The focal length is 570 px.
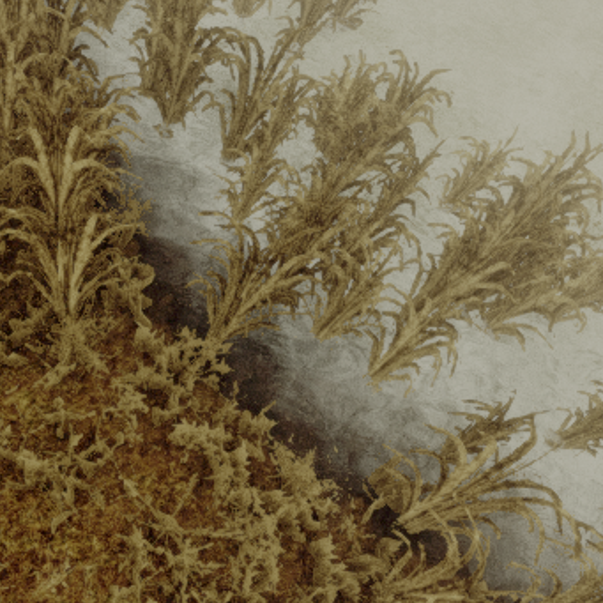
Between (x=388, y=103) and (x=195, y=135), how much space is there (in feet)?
7.41

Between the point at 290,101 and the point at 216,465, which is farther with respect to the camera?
the point at 290,101

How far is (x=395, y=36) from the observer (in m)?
9.54

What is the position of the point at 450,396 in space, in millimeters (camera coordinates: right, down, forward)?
(1501, 966, 6125)

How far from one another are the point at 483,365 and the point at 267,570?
138 inches

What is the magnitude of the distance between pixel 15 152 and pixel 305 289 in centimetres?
322

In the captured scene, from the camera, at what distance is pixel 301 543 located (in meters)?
4.77

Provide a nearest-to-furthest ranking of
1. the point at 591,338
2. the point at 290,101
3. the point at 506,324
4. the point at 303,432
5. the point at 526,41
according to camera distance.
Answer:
the point at 303,432, the point at 290,101, the point at 506,324, the point at 591,338, the point at 526,41

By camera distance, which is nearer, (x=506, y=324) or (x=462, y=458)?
(x=462, y=458)

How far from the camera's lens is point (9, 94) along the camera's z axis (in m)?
4.63

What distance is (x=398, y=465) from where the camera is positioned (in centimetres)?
500

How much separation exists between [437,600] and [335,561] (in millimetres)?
1014

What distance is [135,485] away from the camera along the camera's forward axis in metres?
4.52

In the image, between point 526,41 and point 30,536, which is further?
point 526,41

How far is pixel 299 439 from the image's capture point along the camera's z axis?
17.0 ft

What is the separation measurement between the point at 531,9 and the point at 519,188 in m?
6.85

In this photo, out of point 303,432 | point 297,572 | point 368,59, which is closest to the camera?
point 297,572

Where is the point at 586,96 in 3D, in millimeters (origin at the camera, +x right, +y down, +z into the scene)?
(5039, -3721, 10498)

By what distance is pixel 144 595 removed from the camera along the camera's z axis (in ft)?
13.8

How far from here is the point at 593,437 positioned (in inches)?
229

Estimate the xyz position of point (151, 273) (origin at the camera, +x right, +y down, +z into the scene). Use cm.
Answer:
(-140, -27, 508)

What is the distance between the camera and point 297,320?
586cm

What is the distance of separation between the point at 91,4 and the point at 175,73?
5.77 ft
